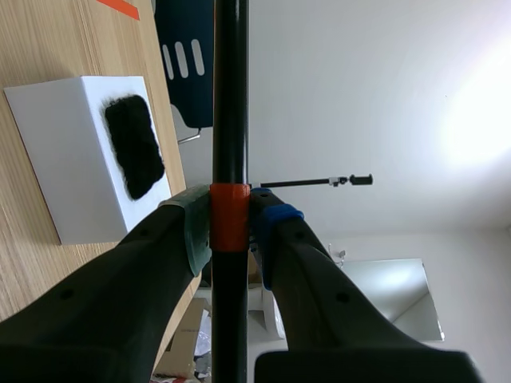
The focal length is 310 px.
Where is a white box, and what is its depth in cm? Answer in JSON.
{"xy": [59, 119], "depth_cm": 26.7}
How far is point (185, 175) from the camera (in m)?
1.939
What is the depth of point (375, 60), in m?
1.448
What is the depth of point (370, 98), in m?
1.600
